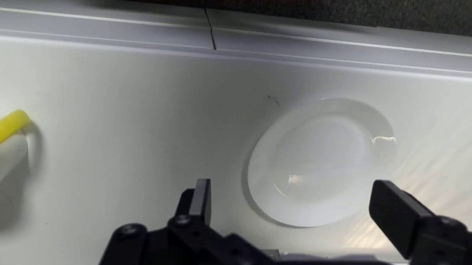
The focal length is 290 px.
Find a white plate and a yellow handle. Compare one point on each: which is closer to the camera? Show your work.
White plate: at (324, 151), depth ~ 37.3 cm
Yellow handle: at (15, 120), depth ~ 27.6 cm
Comparison: 27.6 < 37.3
Closer to the camera: yellow handle
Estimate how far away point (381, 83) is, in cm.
33.6
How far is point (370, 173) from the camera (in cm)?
39.8
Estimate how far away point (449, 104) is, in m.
0.359
